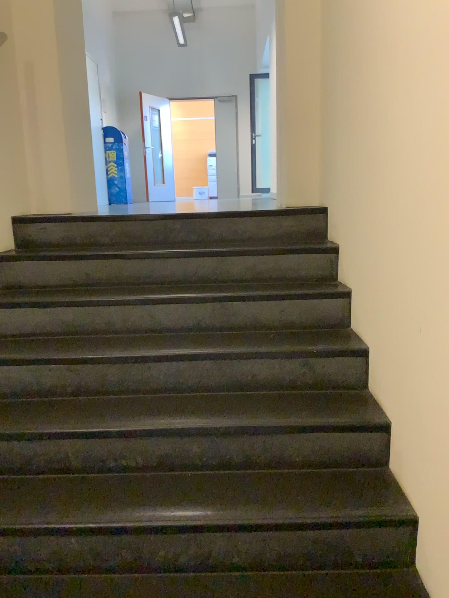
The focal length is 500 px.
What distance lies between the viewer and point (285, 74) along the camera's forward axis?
2.77 metres

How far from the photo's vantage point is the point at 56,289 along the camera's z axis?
93.3 inches

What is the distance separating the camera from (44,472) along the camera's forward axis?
5.57 feet

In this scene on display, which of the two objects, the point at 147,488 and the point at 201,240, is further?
the point at 201,240

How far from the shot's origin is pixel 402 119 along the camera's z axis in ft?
4.67

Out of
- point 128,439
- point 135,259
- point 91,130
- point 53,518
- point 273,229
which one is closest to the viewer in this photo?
point 53,518

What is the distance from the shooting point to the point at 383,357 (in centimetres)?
167

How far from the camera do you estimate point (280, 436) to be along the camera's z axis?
168cm

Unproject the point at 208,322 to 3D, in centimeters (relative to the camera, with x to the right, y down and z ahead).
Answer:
(-7, 13, 217)

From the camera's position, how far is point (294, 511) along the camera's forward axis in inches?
57.3

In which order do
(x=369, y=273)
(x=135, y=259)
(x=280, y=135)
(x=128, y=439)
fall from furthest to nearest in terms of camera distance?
1. (x=280, y=135)
2. (x=135, y=259)
3. (x=369, y=273)
4. (x=128, y=439)

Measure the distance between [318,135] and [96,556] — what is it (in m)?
2.32

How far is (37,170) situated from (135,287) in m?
0.98

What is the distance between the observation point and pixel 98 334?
2.12 meters

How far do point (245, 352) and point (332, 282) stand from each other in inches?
24.9

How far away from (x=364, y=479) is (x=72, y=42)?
2835mm

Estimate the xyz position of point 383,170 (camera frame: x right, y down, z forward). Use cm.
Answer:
(52, -39, 162)

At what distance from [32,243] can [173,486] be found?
158cm

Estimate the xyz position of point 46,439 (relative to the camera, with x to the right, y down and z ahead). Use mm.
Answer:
(-606, 504, 1713)

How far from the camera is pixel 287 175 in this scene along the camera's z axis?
290 cm

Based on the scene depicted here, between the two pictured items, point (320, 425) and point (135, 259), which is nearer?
point (320, 425)

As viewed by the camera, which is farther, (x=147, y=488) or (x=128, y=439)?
(x=128, y=439)

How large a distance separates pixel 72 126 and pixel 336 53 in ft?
5.26
